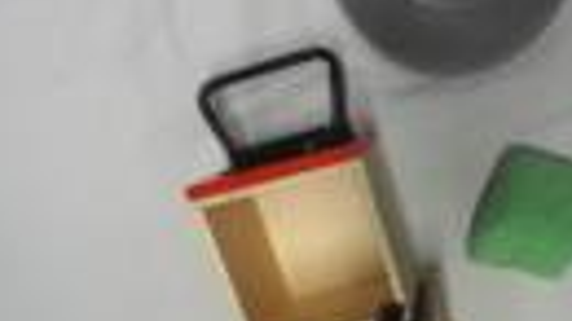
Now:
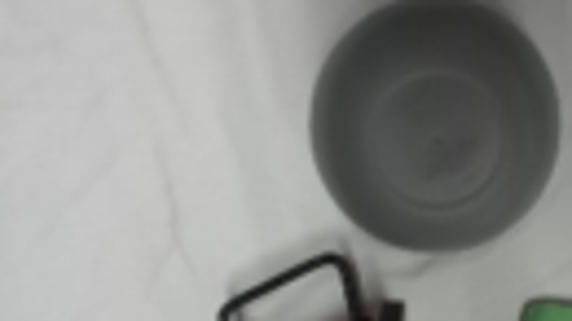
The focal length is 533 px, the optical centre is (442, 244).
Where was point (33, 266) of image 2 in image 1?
[11, 7]
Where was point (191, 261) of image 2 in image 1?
[178, 36]
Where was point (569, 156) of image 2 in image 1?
out of view
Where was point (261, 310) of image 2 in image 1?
[243, 103]
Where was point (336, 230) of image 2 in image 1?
[332, 30]
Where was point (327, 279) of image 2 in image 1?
[315, 83]
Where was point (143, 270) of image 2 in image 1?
[126, 35]
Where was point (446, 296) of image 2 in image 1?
[429, 126]
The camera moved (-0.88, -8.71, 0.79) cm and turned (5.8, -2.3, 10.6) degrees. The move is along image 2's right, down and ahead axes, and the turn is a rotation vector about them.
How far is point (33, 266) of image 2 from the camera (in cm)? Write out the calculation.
In image 1: (11, 7)
Lens distortion: small
Without the rotation = (11, 7) rotated by (-5.8, 2.3, -10.6) degrees = (29, 150)
Shift in y = 150 - 266 = -116 px
Pixels from centre = 150 - 244 = -94 px
Depth = (focal length × move down - pixels from centre × move ahead) / shift = (533 × (-8.71) - (-94) × 0.79) / (-116) = (-4642.43 - (-74.26)) / (-116) = -4568.17 / (-116) = 39.4 cm
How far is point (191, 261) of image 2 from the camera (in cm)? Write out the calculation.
In image 1: (178, 36)
Lens distortion: small
Without the rotation = (178, 36) rotated by (-5.8, 2.3, -10.6) degrees = (184, 146)
Shift in y = 146 - 261 = -115 px
Pixels from centre = 146 - 244 = -98 px
Depth = (focal length × move down - pixels from centre × move ahead) / shift = (533 × (-8.71) - (-98) × 0.79) / (-115) = (-4642.43 - (-77.42)) / (-115) = -4565.01 / (-115) = 39.7 cm
